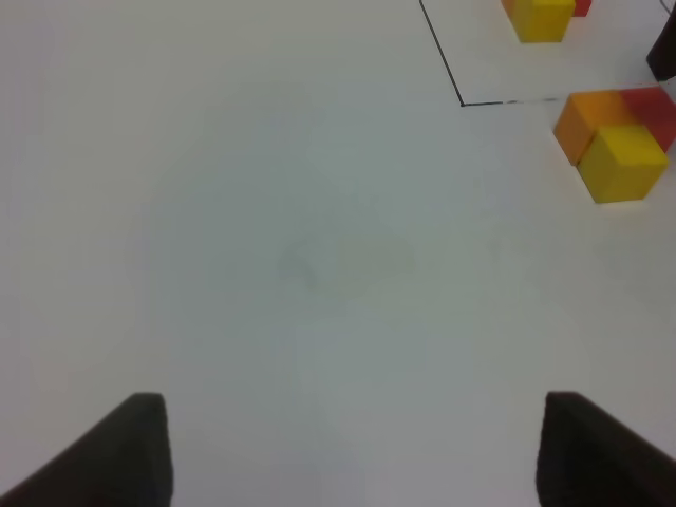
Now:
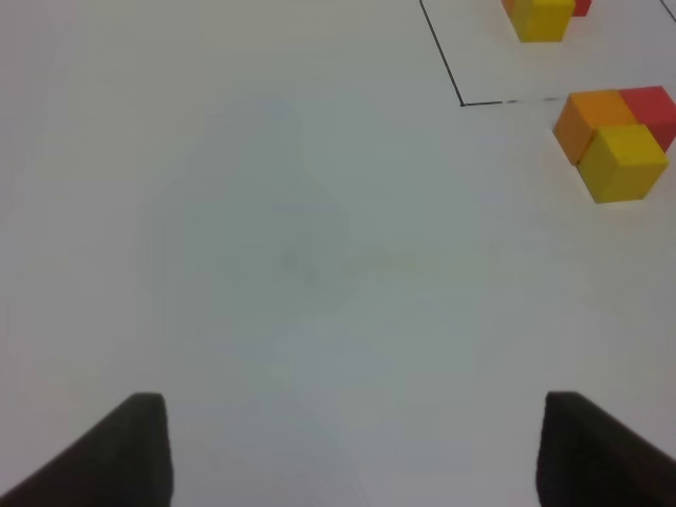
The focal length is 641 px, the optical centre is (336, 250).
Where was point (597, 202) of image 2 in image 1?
[597, 202]
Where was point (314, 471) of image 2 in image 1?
[314, 471]
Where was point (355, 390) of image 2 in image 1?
[355, 390]
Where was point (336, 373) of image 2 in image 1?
[336, 373]
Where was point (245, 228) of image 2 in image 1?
[245, 228]
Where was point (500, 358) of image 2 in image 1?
[499, 358]
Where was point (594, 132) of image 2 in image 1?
[594, 133]
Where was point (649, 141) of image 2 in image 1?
[648, 141]
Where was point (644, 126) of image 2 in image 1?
[644, 126]
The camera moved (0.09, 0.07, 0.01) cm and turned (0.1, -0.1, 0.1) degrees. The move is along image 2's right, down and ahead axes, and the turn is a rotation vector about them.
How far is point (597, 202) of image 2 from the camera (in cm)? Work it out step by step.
Match in image 1: (597, 202)
Lens distortion: small
With the camera's turn undone = (597, 202) rotated by (-0.1, 0.1, -0.1) degrees = (598, 203)
Disparity in x = 598 - 597 = 1 px, too small to triangulate
Estimated depth ≈ 48.2 cm
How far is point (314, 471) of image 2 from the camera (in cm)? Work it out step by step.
Match in image 1: (314, 471)
Lens distortion: small
With the camera's turn undone = (314, 471) rotated by (-0.1, 0.1, -0.1) degrees = (315, 472)
Disparity in x = 315 - 314 = 1 px, too small to triangulate
Estimated depth ≈ 35.4 cm
